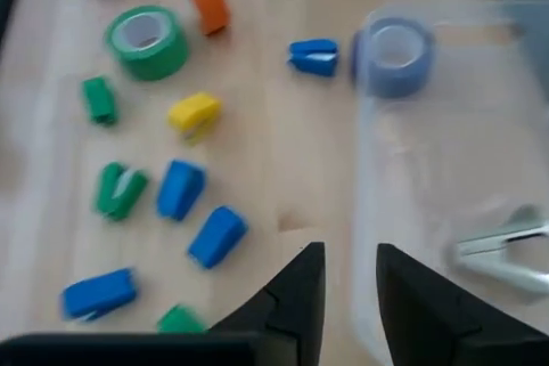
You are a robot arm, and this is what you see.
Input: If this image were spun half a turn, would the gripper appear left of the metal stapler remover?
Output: no
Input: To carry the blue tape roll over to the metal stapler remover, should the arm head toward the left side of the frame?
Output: no
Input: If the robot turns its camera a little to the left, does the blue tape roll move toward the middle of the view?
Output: no
